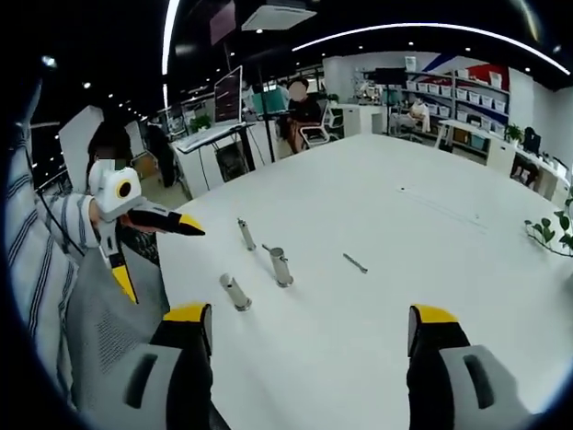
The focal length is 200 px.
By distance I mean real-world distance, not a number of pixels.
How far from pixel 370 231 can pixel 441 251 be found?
0.491ft

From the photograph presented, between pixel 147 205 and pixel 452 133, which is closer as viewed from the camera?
pixel 147 205

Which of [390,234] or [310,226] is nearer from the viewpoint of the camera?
[390,234]

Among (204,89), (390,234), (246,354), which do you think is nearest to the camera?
(246,354)

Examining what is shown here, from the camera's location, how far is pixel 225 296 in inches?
10.98

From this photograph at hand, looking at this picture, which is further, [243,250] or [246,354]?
[243,250]

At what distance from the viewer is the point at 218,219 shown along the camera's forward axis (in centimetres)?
47.4

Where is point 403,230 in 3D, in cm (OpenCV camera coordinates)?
(22.7, 2.9, 33.0)

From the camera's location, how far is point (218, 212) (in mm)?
503

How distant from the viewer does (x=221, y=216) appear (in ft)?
1.578

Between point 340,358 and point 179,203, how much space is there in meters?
2.855

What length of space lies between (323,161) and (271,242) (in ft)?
1.440

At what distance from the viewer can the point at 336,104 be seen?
11.565 ft

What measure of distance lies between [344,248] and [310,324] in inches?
5.97

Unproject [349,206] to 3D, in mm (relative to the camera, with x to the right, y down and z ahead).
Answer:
(143, -20, 428)

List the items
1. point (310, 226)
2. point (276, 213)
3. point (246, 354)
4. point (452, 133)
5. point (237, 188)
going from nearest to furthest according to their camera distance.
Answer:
point (246, 354) → point (310, 226) → point (276, 213) → point (237, 188) → point (452, 133)

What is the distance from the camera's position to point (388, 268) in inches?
10.59

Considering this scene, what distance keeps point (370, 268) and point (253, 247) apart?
21.2cm

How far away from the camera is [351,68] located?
4.151m

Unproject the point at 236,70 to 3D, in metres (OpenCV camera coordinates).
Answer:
(-0.209, -0.573, 0.598)

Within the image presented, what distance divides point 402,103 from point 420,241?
5.093m

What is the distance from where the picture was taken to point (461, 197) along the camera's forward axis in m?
0.380

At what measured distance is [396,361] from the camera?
5.94 inches
